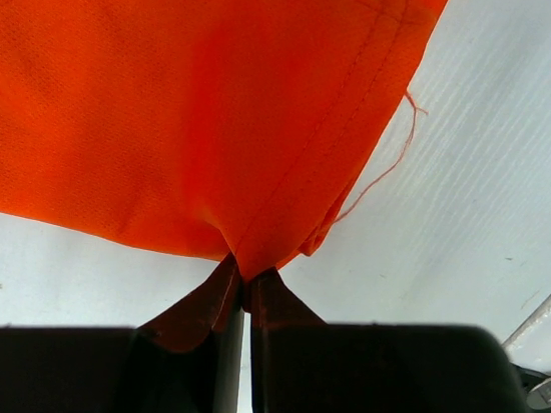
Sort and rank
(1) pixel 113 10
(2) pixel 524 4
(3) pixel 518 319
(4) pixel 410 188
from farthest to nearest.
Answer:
1. (3) pixel 518 319
2. (4) pixel 410 188
3. (2) pixel 524 4
4. (1) pixel 113 10

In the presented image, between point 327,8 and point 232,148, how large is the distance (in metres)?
0.05

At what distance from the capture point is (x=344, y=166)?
12.3cm

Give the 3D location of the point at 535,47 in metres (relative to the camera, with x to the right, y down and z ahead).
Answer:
(0.098, -0.060, 0.150)

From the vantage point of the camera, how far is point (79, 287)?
17.8 cm

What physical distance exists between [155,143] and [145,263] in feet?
0.23

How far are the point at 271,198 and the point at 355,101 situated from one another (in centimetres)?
3.8

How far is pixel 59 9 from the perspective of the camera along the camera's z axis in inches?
4.45

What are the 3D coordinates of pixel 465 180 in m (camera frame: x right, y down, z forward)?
(0.084, -0.011, 0.175)

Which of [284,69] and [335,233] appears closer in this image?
[284,69]

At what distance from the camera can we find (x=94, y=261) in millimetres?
172

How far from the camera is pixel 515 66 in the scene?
15.3 cm

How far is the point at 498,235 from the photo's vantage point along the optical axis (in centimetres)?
19.2

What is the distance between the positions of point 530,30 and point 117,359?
174 mm

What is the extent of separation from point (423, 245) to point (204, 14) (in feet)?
0.46

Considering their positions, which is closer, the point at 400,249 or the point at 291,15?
the point at 291,15

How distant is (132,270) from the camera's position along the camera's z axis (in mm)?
177

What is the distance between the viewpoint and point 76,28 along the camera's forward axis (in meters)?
0.12

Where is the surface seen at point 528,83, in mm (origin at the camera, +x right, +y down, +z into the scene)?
(100, -48, 157)

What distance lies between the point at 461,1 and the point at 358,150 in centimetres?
6.9

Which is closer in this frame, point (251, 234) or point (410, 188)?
point (251, 234)

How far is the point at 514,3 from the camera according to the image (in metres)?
0.14

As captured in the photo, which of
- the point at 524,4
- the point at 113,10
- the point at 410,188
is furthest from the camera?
the point at 410,188
